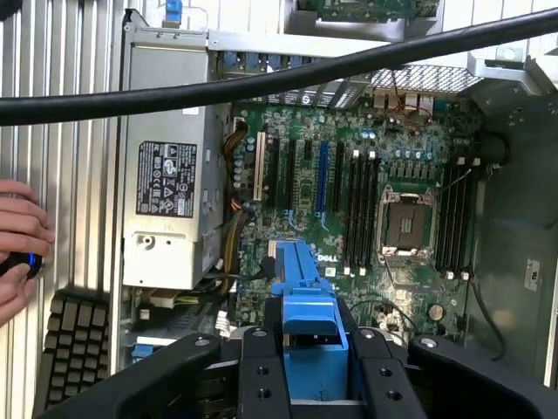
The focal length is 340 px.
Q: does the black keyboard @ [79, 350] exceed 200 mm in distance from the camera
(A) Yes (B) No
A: A
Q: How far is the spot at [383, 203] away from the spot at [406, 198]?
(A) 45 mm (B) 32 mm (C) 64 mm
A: B
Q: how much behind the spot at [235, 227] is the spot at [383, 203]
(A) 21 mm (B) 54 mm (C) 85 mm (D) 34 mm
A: C
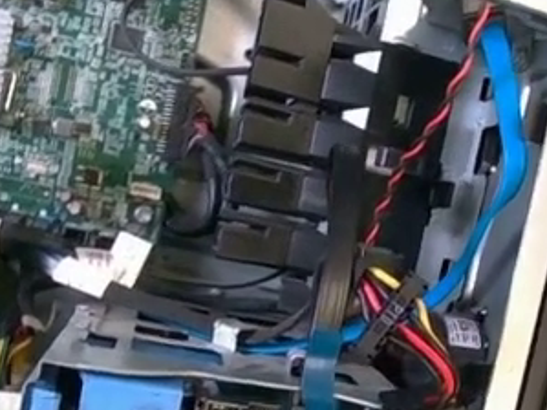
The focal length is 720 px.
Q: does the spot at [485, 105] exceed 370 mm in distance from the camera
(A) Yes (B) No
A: B
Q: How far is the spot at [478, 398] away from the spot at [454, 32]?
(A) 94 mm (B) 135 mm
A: B
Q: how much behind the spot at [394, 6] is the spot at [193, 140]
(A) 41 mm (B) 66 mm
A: B
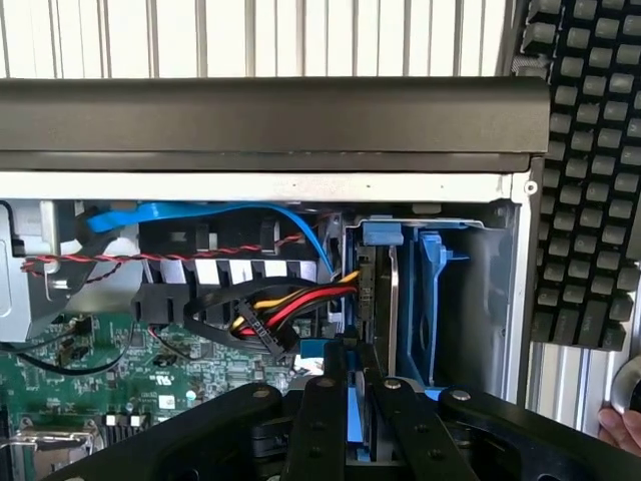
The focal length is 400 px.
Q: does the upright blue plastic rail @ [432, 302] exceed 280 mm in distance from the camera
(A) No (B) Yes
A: A
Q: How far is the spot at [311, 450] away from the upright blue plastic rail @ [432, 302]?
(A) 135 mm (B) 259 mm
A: A
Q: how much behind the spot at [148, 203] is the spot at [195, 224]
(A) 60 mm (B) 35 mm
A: A
